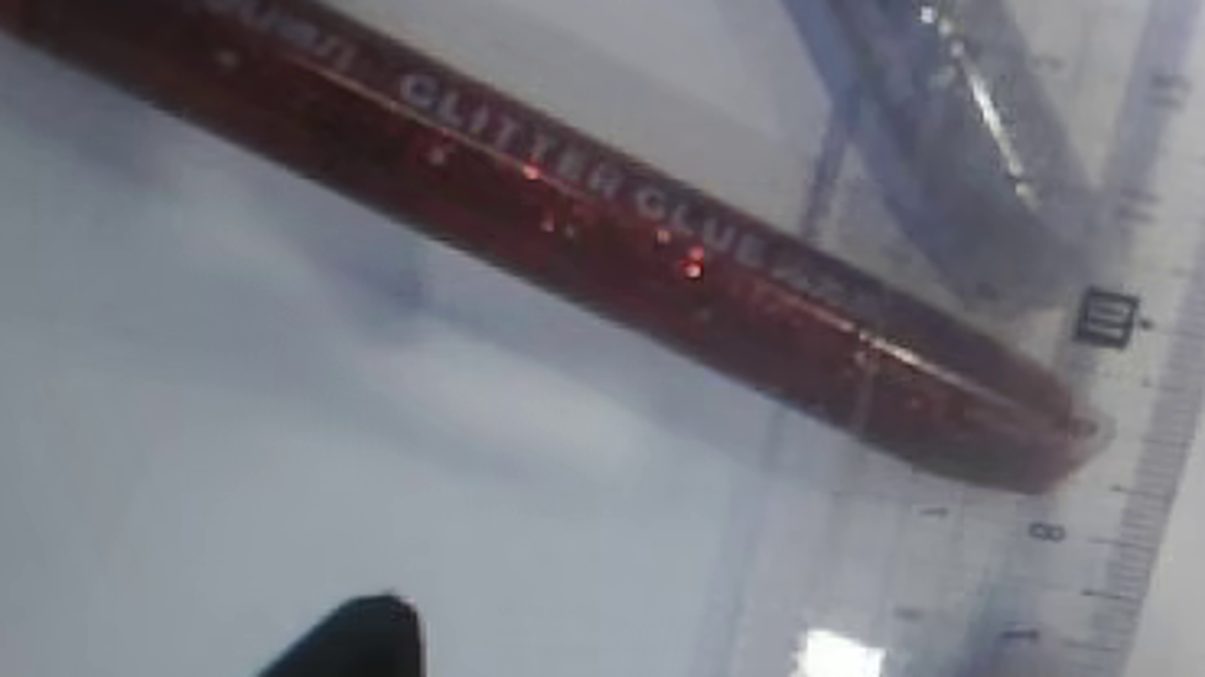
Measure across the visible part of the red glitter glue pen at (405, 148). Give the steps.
Real span ≈ 1.3 cm
Edge pixels: (378, 206), (447, 65)
Apparent span = √((447 − 378)² + (206 − 65)²) = 157 px
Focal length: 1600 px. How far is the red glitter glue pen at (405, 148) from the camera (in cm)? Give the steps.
Distance from the camera = focal length × real span ÷ apparent span = 1600 × 1.3 ÷ 157 = 13.2 cm
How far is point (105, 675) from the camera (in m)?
0.156
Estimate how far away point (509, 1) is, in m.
0.142
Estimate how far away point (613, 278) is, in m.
0.137
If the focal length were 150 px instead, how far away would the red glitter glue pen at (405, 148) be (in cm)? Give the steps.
Distance from the camera = focal length × real span ÷ apparent span = 150 × 1.3 ÷ 157 = 1.2 cm
